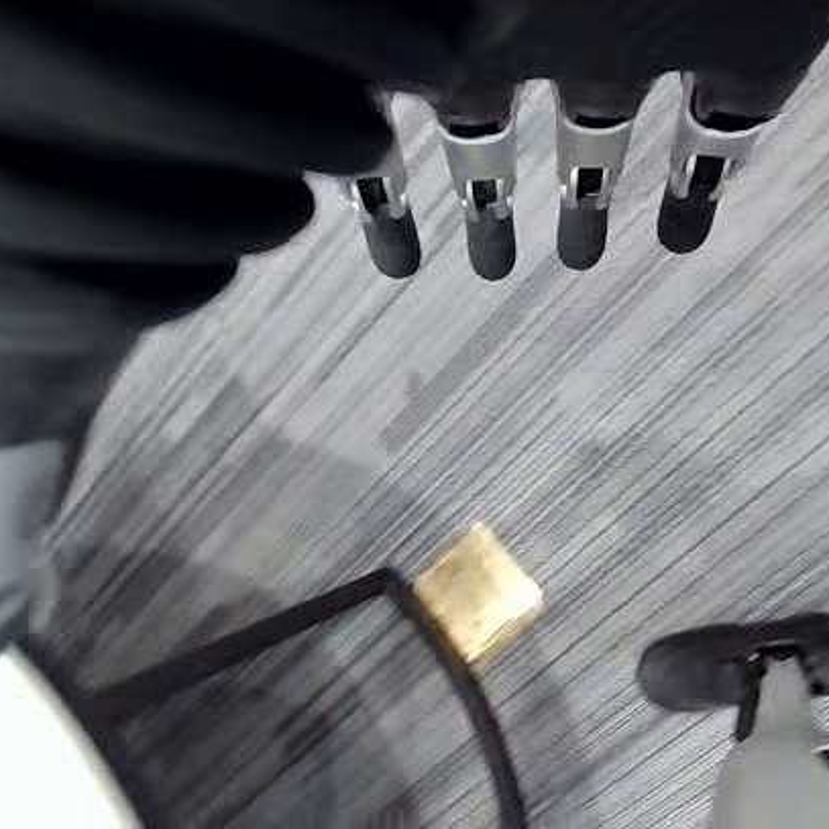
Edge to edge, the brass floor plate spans 0.108 meters.
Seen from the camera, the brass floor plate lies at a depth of 0.631 meters.
